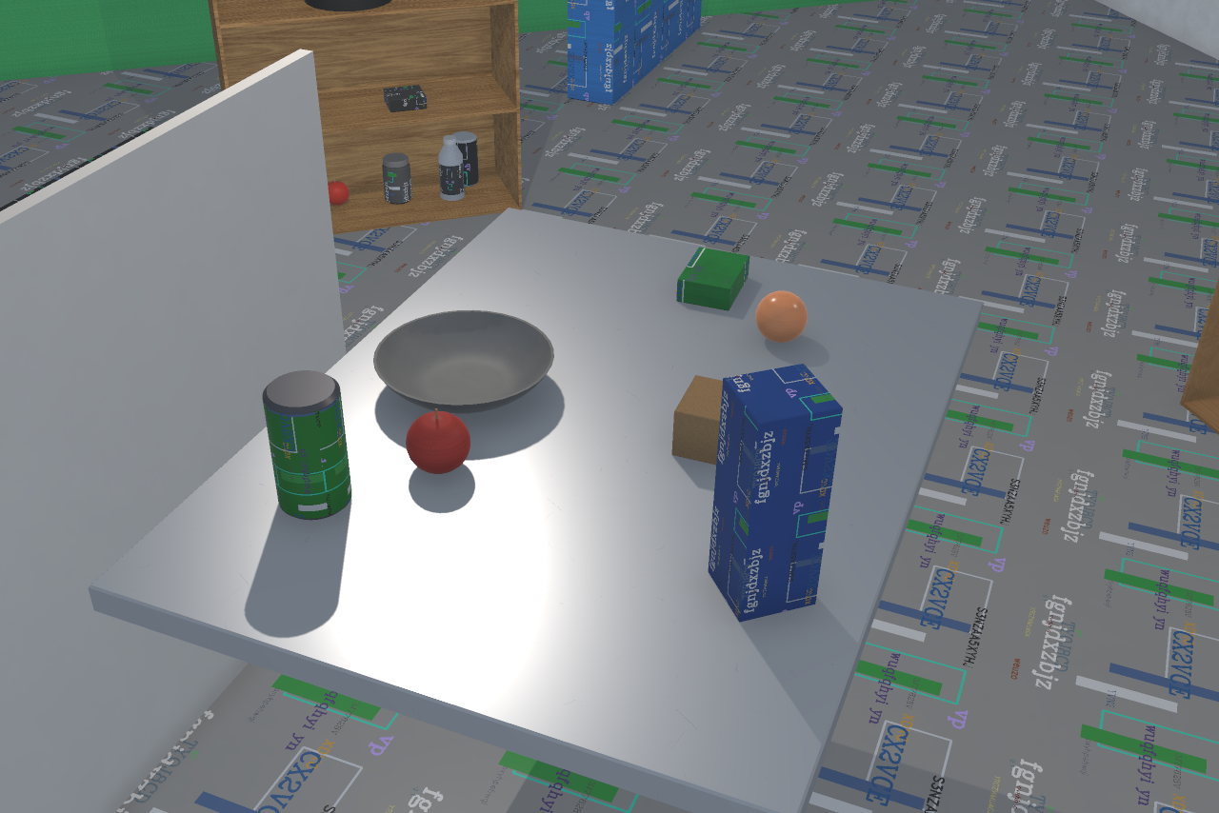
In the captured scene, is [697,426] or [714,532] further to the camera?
[697,426]

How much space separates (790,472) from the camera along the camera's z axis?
1.014 m

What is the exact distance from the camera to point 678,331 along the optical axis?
4.832 feet

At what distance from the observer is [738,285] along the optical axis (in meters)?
1.535

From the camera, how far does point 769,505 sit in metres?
1.026

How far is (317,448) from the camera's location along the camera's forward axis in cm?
114.3

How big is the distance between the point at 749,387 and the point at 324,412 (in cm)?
36.9

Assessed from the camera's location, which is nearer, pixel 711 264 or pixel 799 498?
pixel 799 498

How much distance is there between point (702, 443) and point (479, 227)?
1.957 m

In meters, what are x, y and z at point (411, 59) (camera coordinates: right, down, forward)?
(-0.468, -0.822, 3.141)

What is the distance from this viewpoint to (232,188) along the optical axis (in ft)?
5.377

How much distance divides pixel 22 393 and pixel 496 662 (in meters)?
0.659

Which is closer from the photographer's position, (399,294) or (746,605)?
(746,605)

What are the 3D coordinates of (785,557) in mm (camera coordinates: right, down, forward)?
(141, 121, 1063)

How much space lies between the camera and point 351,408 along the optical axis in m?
1.335

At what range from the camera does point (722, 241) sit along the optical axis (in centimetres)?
308.1

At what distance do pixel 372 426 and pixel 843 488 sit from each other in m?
0.462
